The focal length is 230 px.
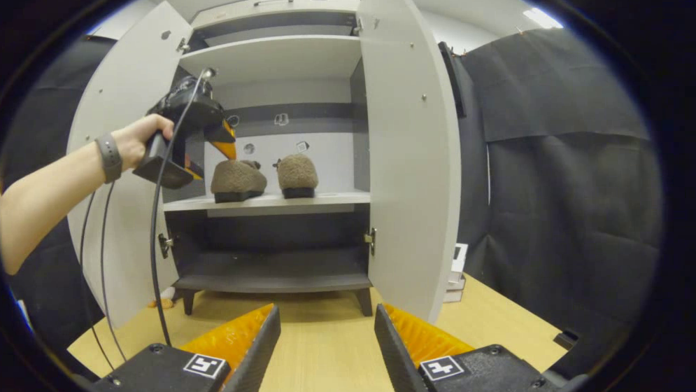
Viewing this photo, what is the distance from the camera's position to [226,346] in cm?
7.4

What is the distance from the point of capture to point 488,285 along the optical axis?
103.6 centimetres

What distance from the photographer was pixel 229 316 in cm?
38.8

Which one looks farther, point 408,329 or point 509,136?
point 509,136

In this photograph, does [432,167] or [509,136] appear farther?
[509,136]

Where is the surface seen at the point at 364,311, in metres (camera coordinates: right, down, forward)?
(0.040, 0.279, 0.426)

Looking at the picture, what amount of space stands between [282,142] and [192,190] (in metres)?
0.320

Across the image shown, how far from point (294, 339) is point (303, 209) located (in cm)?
39.2

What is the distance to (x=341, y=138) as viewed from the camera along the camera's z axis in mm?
681

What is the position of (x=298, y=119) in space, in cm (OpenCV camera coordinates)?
(-14.9, -27.7, 65.9)

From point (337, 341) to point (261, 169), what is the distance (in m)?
0.569

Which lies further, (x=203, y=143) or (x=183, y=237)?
(x=203, y=143)

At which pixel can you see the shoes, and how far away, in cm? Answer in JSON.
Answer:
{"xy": [238, 178], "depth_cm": 35.7}

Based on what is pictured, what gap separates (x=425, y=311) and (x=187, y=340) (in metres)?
0.450

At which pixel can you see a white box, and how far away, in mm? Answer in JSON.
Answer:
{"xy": [457, 271], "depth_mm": 530}

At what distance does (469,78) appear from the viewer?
0.997 m

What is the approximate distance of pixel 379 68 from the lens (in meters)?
0.355

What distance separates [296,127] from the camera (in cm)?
66.1

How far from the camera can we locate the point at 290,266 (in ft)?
1.537

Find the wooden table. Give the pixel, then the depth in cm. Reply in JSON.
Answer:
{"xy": [327, 376], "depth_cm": 24.1}
